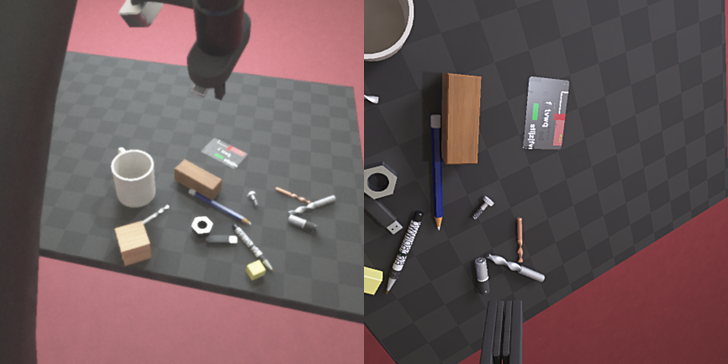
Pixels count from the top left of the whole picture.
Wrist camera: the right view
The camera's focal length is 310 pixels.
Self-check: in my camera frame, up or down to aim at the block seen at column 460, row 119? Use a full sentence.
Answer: From the wrist cam's viewpoint, getting the tool on the block seen at column 460, row 119 means going up.
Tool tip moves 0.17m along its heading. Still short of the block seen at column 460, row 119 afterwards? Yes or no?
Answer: yes
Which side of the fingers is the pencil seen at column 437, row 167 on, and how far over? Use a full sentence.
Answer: The lateral move that lines the hand up with the pencil seen at column 437, row 167 is 0.089m left.
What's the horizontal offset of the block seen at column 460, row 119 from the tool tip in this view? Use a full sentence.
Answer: The TCP must translate sideways to align with the block seen at column 460, row 119, by 0.057m left.
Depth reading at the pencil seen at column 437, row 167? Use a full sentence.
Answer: From the lens, the pencil seen at column 437, row 167 is about 0.342m away.
